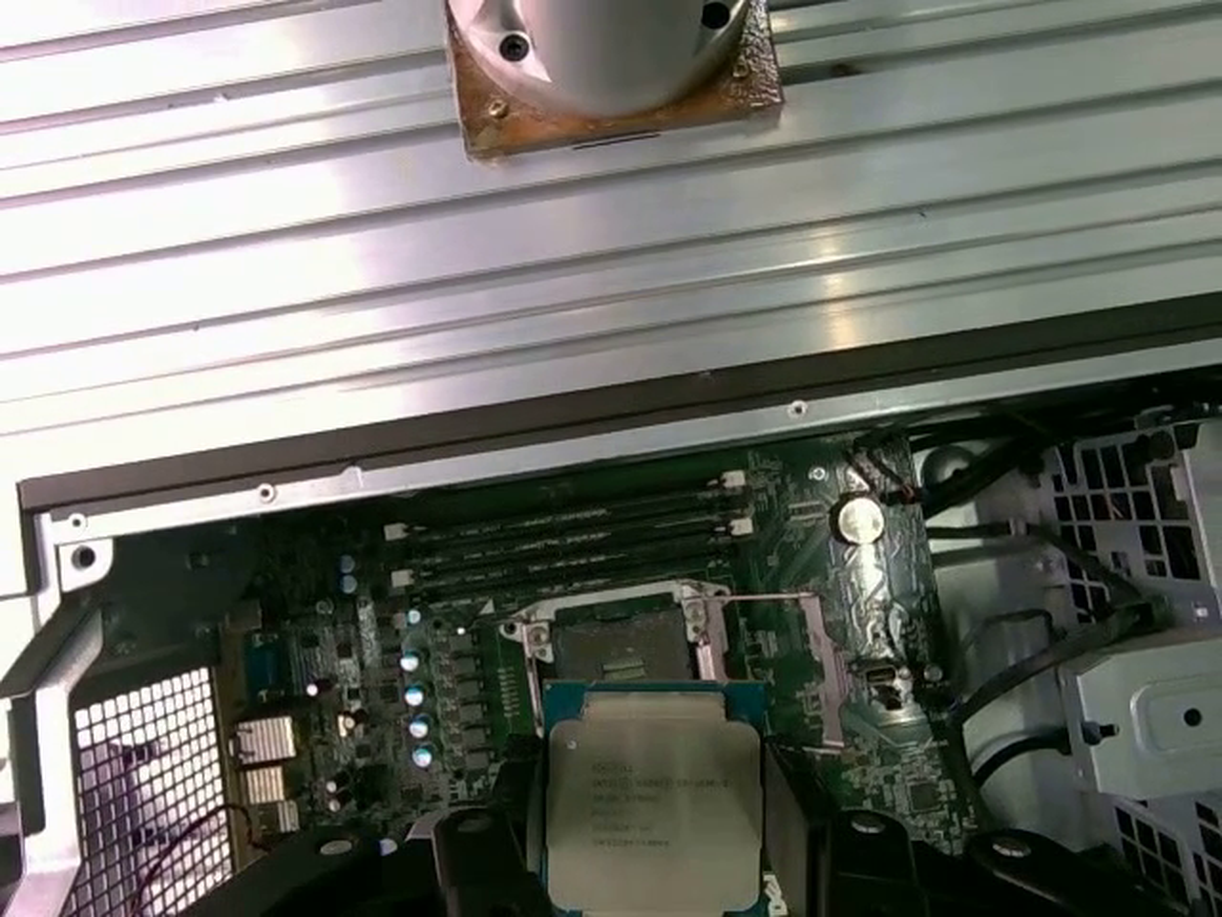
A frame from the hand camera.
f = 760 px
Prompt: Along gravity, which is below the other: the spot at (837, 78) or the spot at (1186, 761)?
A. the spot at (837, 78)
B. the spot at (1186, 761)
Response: A

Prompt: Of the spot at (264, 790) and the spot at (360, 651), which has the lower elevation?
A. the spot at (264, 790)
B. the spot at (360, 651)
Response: B

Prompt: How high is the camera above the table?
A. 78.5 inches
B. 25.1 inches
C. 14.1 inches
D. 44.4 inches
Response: C

